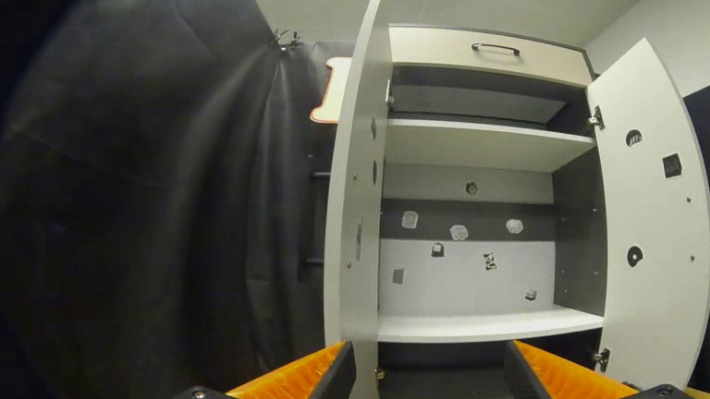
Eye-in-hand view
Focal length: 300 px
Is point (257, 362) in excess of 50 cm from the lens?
yes
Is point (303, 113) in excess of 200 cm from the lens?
no
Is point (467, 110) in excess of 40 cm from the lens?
yes
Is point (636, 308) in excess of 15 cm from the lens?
yes
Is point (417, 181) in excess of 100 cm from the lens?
no
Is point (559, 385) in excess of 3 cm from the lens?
yes
